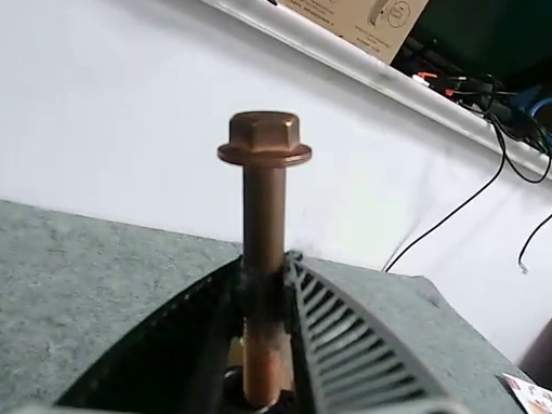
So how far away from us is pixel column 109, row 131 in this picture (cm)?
46 centimeters
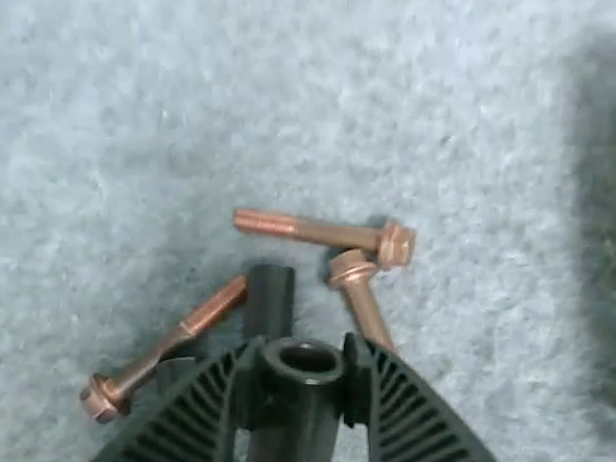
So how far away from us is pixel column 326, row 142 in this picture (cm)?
24 centimeters
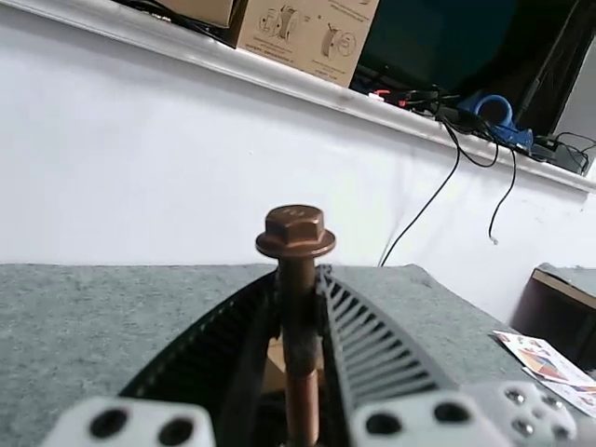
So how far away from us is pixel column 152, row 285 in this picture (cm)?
45 centimeters
